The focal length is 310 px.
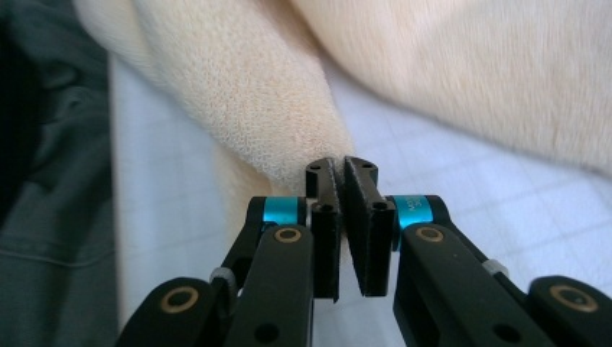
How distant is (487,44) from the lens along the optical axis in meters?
0.15

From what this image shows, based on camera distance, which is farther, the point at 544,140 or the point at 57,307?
the point at 57,307

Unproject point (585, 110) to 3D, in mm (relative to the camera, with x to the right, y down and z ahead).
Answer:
(124, -28, 138)

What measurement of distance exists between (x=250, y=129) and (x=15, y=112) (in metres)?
0.20

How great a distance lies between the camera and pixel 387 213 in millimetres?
78

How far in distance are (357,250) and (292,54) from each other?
0.332 ft

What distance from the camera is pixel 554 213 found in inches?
4.79

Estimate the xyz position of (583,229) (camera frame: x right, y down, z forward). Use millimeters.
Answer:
(106, 21, 119)

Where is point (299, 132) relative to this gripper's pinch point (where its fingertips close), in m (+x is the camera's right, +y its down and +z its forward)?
(-0.011, -0.023, 0.014)

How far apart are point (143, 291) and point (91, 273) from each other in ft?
0.29

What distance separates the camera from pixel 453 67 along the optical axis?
14.9 cm

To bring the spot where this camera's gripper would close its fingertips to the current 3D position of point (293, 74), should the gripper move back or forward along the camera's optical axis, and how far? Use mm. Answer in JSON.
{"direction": "forward", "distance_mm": 27}

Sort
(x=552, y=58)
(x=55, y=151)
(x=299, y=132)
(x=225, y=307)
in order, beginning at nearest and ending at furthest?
(x=225, y=307), (x=299, y=132), (x=552, y=58), (x=55, y=151)

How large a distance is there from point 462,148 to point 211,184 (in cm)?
10.8

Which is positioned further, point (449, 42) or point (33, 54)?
point (33, 54)

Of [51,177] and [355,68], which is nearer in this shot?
[355,68]

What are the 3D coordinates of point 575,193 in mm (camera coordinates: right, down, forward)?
(108, 8, 125)

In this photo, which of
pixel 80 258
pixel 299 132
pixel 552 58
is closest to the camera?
pixel 299 132

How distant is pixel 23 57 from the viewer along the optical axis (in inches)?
9.86

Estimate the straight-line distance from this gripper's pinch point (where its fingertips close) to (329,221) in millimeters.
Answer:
34

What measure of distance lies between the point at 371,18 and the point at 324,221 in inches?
4.76

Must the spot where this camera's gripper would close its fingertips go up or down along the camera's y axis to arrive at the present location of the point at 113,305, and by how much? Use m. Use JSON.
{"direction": "down", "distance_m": 0.067}

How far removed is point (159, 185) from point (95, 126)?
0.14m

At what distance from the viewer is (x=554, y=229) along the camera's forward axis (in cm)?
11.9

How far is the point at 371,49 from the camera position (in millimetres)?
154

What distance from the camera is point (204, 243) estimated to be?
124 mm

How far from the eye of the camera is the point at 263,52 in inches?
5.56
